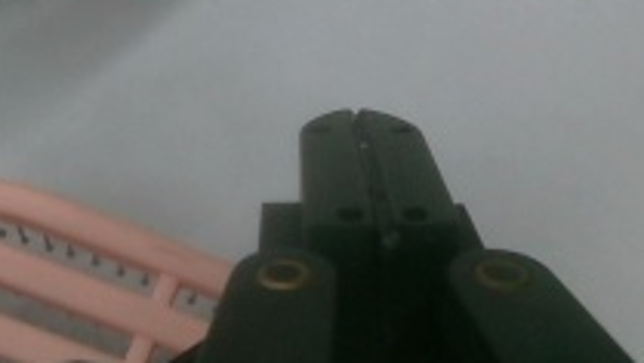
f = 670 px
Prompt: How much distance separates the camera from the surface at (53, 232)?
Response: About 92 millimeters.

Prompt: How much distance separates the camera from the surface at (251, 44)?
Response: About 158 millimeters.

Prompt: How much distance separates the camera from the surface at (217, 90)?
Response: About 153 millimeters.

